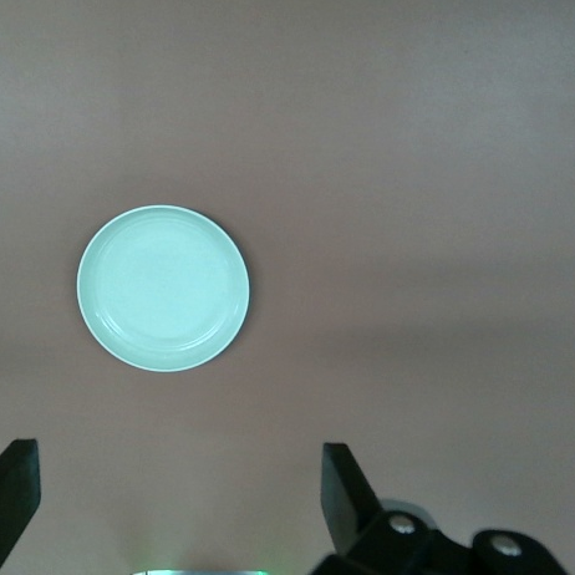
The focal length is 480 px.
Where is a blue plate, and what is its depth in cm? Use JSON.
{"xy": [162, 273], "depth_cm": 57.2}
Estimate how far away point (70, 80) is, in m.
0.530
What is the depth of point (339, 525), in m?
0.126
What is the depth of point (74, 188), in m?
0.557
